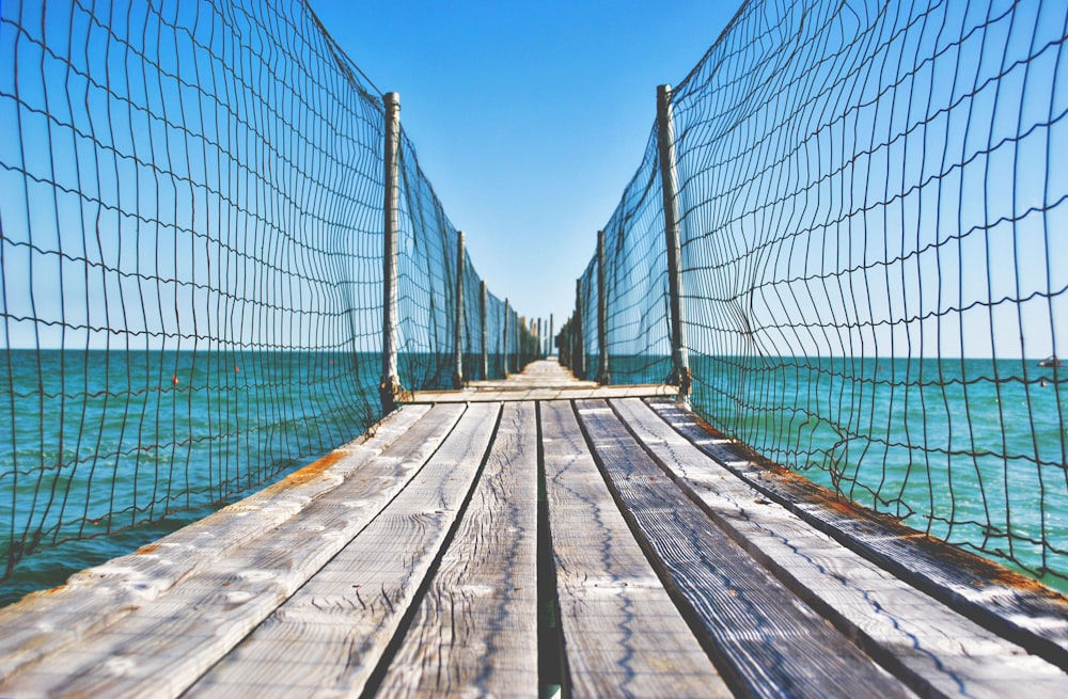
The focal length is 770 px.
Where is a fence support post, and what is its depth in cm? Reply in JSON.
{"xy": [672, 242], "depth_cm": 283.4}
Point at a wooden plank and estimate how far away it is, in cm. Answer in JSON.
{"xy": [540, 394], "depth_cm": 324.5}
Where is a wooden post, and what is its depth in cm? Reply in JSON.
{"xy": [391, 252], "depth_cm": 289.0}
